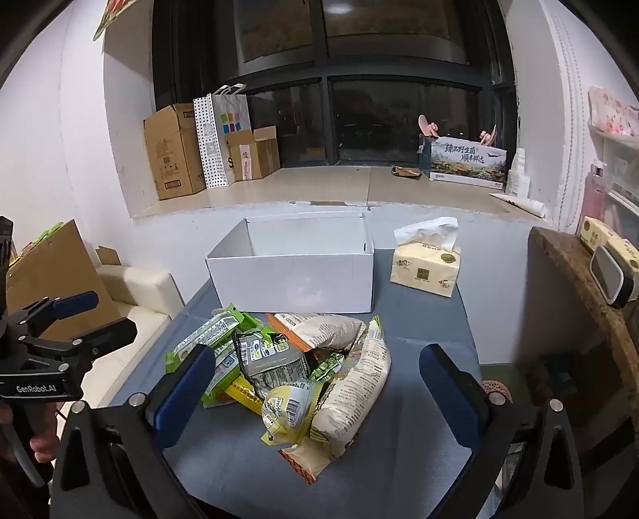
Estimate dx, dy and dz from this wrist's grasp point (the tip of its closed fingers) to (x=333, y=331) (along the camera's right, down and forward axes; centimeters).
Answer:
(2.1, 2.9, 15.7)

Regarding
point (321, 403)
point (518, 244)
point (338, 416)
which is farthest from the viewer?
point (518, 244)

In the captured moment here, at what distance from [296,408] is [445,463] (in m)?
0.199

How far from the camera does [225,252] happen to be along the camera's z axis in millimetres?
477

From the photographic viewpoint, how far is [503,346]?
2.274 feet

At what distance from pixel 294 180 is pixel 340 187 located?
21.6 centimetres

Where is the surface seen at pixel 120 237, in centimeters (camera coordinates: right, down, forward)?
(-89.1, -17.6, 86.0)

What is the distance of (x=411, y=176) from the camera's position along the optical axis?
76.5cm

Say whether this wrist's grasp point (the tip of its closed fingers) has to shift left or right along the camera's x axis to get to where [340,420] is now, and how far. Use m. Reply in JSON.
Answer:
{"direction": "right", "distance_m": 0.024}

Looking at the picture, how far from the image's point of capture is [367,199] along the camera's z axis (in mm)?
581

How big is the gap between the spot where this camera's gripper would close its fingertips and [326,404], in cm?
13.4

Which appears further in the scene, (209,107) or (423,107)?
(423,107)

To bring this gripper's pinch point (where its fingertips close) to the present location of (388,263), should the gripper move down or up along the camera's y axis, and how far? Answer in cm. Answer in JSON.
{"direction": "up", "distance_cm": 6.6}

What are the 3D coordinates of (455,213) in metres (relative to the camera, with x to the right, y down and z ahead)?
(0.339, -0.152, 0.512)

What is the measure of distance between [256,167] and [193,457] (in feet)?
3.092

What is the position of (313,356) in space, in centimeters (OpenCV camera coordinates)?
(-0.2, 10.7, 31.5)

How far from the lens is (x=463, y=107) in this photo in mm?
730

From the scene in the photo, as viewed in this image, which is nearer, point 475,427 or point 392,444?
point 475,427

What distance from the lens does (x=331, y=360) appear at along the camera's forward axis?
0.309m

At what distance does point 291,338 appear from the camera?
27.5 centimetres

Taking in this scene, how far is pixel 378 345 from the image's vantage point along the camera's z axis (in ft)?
0.981

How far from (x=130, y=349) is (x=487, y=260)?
121.7 centimetres

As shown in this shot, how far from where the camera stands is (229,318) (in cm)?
35.0

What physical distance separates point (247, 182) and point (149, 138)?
506 millimetres

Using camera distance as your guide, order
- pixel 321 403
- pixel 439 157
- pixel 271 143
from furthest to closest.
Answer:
pixel 271 143 → pixel 439 157 → pixel 321 403

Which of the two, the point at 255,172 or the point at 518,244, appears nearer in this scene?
the point at 518,244

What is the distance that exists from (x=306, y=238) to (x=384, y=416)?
1.394 feet
